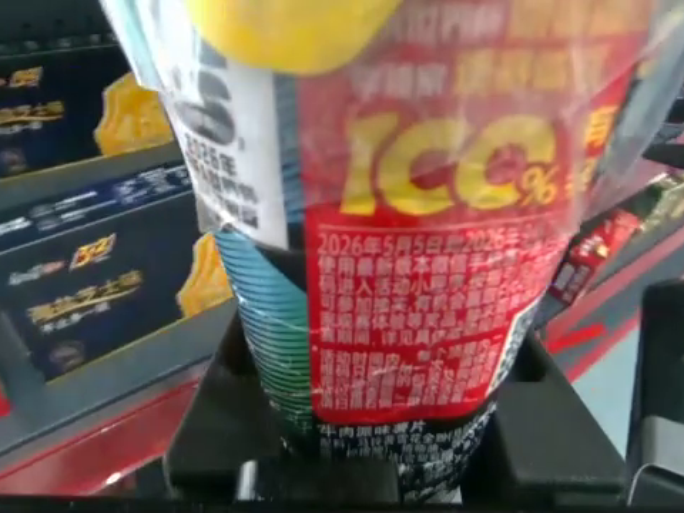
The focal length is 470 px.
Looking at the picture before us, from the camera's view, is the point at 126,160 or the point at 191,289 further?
the point at 126,160

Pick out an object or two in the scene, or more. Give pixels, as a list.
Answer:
- can (422, 228)
- dark boxes (87, 277)

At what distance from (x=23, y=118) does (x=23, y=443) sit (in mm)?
259

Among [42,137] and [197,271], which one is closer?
[197,271]

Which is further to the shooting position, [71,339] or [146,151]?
[146,151]

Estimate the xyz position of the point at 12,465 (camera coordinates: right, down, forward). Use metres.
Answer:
(-0.163, 0.103, 0.223)

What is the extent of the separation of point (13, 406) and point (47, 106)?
249mm

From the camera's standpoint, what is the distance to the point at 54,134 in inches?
15.16

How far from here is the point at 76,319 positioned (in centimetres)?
24.0

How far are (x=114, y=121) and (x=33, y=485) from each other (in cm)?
29.8

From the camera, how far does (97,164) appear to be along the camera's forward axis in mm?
407

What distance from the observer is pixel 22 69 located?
0.339 meters

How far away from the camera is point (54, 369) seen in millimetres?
249

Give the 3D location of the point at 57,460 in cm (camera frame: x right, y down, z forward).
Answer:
(-14.6, 10.5, 23.3)

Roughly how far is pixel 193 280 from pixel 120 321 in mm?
48

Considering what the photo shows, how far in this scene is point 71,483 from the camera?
243mm

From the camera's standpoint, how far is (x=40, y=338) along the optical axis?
0.232 meters

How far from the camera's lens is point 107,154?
16.49 inches
